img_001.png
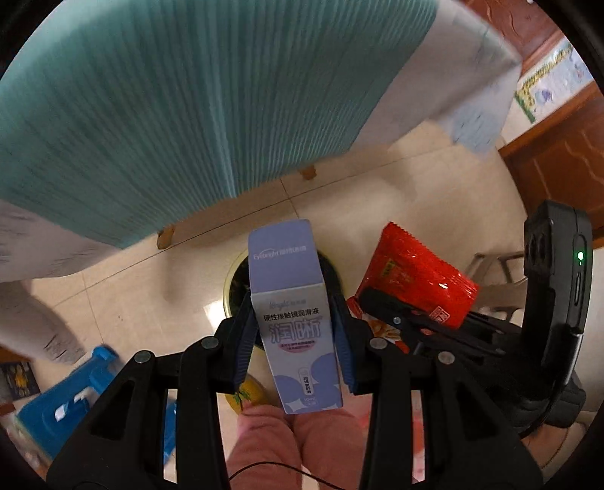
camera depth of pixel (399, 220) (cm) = 77.0
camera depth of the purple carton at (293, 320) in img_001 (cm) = 10.7
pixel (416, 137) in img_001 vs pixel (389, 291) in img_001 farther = pixel (416, 137) in img_001
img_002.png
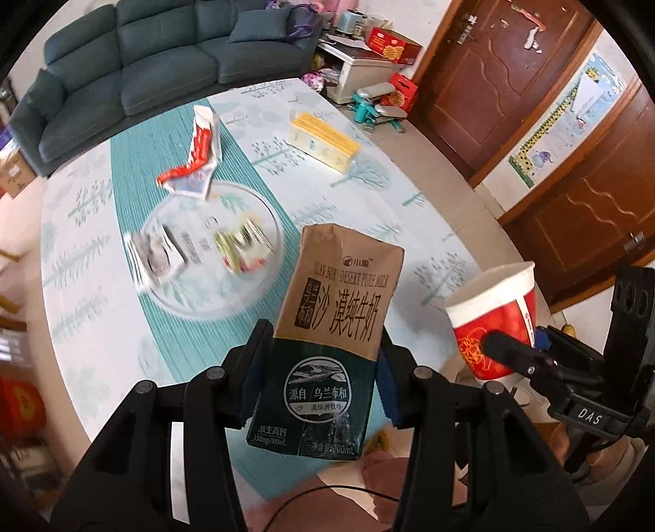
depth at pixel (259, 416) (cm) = 8.1
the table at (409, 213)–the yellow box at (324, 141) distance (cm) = 17.9
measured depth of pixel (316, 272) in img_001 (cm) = 10.9
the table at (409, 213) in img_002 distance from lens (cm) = 39.2
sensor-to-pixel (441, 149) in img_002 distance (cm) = 172.0
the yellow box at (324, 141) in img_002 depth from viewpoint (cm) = 35.5
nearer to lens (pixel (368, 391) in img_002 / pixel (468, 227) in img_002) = pixel (368, 391) in img_002
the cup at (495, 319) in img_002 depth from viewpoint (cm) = 13.2
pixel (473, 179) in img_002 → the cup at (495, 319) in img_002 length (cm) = 187.7
